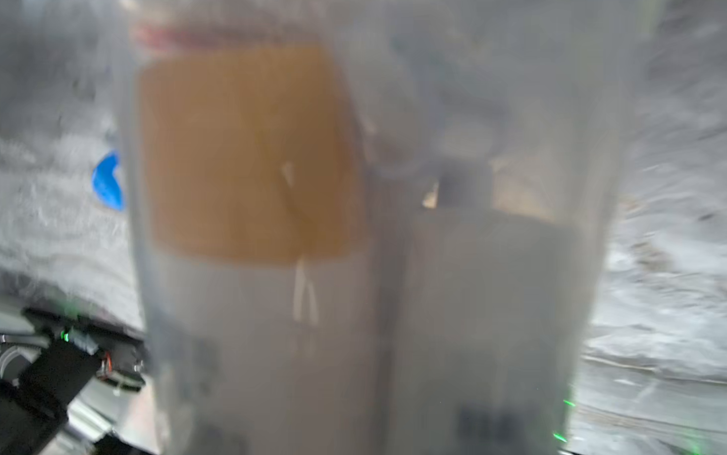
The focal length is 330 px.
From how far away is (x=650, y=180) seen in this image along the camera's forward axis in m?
0.123

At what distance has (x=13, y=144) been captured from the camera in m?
0.211

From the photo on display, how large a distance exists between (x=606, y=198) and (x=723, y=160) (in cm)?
3.2

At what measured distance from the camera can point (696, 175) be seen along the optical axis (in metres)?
0.118

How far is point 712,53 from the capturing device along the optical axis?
98 millimetres

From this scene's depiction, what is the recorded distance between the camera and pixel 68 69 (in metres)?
0.161

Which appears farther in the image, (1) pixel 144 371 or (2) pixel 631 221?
(1) pixel 144 371

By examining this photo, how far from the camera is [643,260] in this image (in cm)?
14.3

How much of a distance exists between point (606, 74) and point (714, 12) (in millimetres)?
25

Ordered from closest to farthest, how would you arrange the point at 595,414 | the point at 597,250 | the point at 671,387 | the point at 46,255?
the point at 597,250 < the point at 671,387 < the point at 595,414 < the point at 46,255

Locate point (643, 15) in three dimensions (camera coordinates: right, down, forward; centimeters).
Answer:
(8.1, -5.7, 9.8)

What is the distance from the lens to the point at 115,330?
0.359 m

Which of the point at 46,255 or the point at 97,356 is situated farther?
the point at 97,356

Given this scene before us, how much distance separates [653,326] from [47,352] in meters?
0.546

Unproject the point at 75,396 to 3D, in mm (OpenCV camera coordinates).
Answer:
(-321, 174, 362)

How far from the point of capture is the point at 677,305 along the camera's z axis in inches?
5.97

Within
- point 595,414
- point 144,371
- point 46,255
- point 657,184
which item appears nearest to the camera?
point 657,184

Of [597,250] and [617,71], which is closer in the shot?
[617,71]

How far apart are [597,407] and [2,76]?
1.276 feet

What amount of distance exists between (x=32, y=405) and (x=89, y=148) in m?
0.325

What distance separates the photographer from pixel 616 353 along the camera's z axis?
179mm

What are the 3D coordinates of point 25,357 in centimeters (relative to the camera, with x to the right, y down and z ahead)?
(-42.3, 15.0, 40.2)

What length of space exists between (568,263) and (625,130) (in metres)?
0.061
